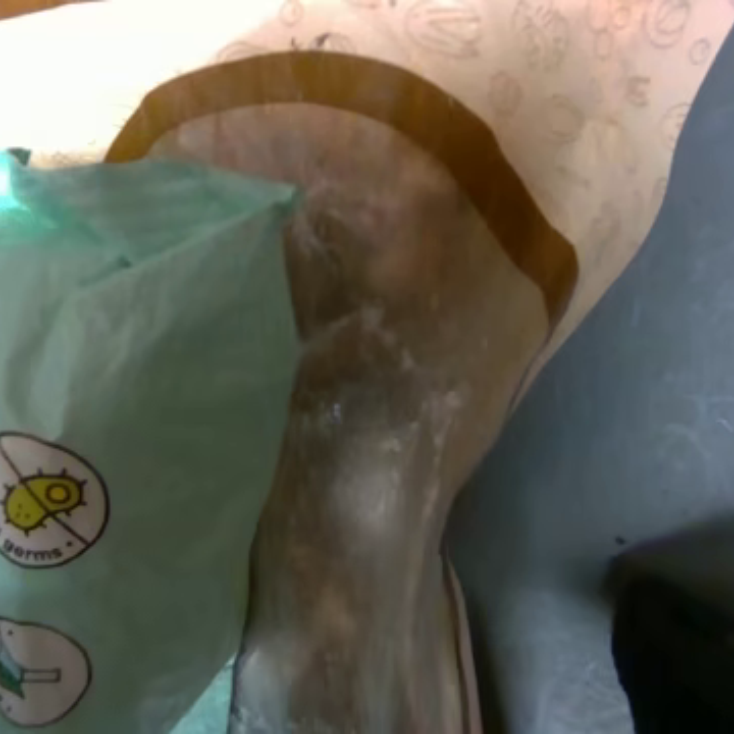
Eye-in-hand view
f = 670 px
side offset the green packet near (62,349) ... 0.023 m to the left
